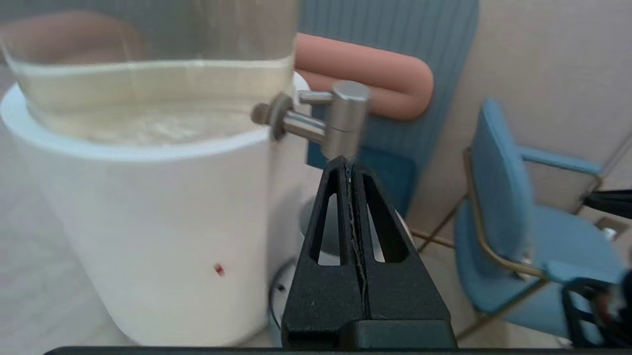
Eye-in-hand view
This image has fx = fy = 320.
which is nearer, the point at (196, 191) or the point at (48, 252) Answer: The point at (196, 191).
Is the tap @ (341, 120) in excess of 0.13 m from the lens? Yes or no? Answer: Yes.
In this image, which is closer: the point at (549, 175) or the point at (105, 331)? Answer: The point at (105, 331).
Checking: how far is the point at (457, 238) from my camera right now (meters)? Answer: 1.063 m.
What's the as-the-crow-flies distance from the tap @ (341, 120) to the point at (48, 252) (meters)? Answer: 0.421 m.
